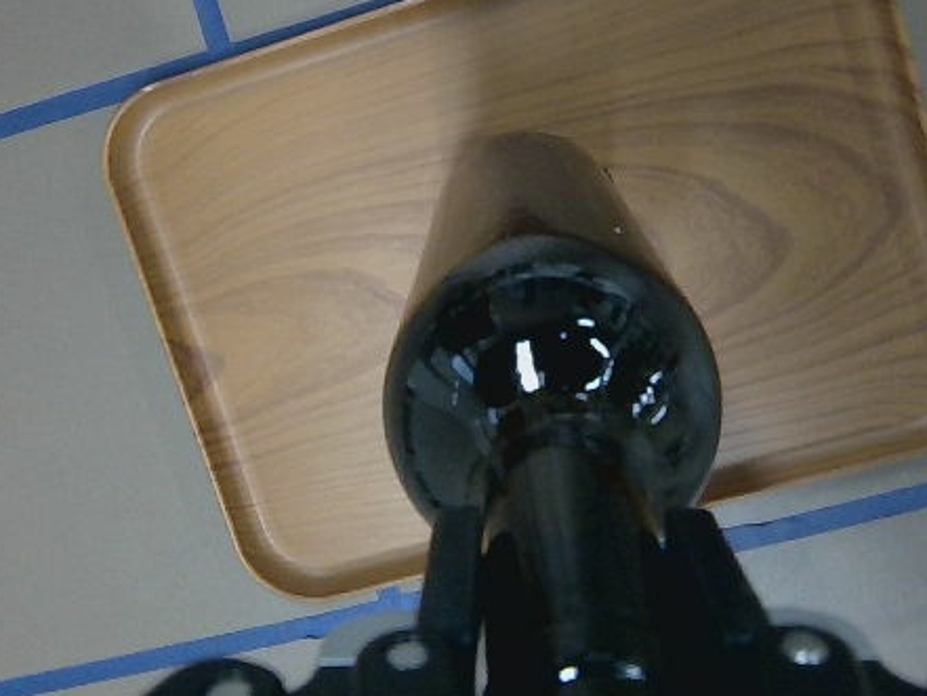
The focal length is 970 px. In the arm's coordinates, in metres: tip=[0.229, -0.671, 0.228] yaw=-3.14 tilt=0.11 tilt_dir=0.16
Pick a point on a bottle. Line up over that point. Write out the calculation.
Bottle: at (555, 377)
Where the gripper would land: (591, 292)
Gap right in the picture ≈ -0.005 m
Gap up in the picture ≈ 0.023 m, ignoring height (the point only appears below the landing spot because of the viewpoint)
Picture right, in the arm's axes = (cos(yaw), sin(yaw)) = (cos(-3.14), sin(-3.14)) = (-1.000, -0.002)
Picture up, in the arm's axes = (-sin(yaw), cos(yaw)) = (0.002, -1.000)
Move = gap right · picture right + gap up · picture up = -0.005 · (-1.000, -0.002) + 0.023 · (0.002, -1.000) = (0.005, -0.023) m
Target = tip + move = (0.229, -0.671) + (0.005, -0.023) = (0.234, -0.694) m
Distance to move = √(0.005² + (-0.023)²) = 0.024 m
Lined up before moving (within 0.02 m)? 0.024 ≥ 0.02, so no
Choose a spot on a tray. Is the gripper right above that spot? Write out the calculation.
Tray: at (743, 133)
Where the gripper would land: (591, 292)
Gap right in the picture ≈ 0.057 m
Gap up in the picture ≈ 0.064 m
Picture right, in the arm's axes = (cos(yaw), sin(yaw)) = (cos(-3.14), sin(-3.14)) = (-1.000, -0.002)
Picture up, in the arm's axes = (-sin(yaw), cos(yaw)) = (0.002, -1.000)
Move = gap right · picture right + gap up · picture up = 0.057 · (-1.000, -0.002) + 0.064 · (0.002, -1.000) = (-0.057, -0.064) m
Target = tip + move = (0.229, -0.671) + (-0.057, -0.064) = (0.172, -0.735) m
Distance to move = √((-0.057)² + (-0.064)²) = 0.086 m
Lined up (within 0.02 m)? 0.086 ≥ 0.02, so no
